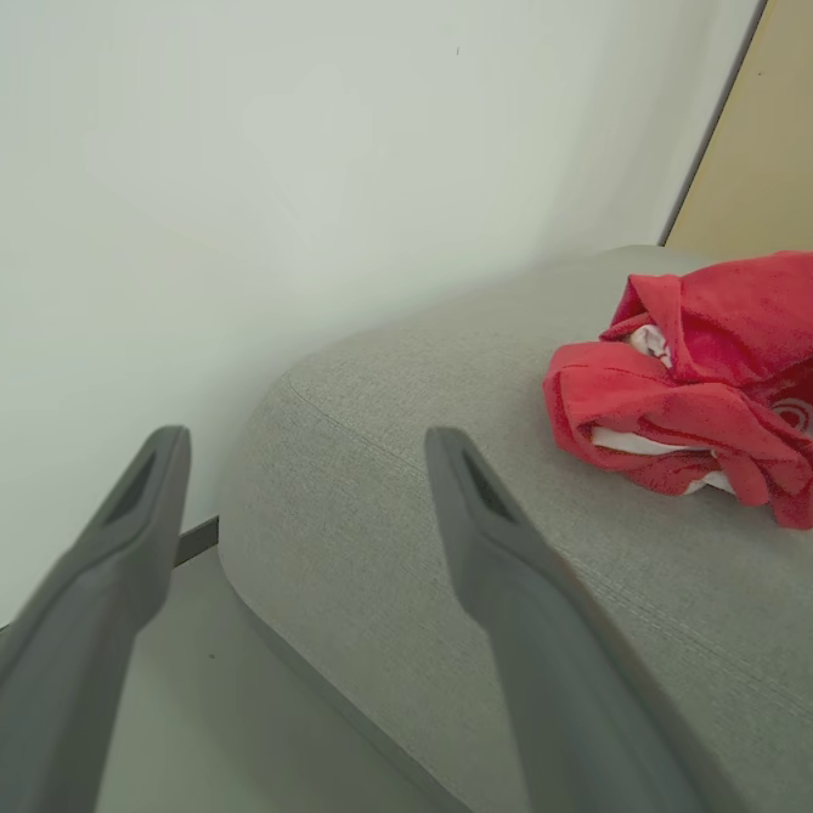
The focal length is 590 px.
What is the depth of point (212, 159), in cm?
48.2
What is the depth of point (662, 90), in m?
1.182
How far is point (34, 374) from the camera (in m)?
0.452
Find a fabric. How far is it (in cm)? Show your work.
Pixel: (717, 380)
Endpoints: (701, 483), (762, 258)
Apparent span = √((762 − 701)² + (483 − 258)²) = 233 px
Real span ≈ 13.7 cm
Depth = focal length × real span ÷ apparent span = 590 × 13.7 ÷ 233 = 34.7 cm
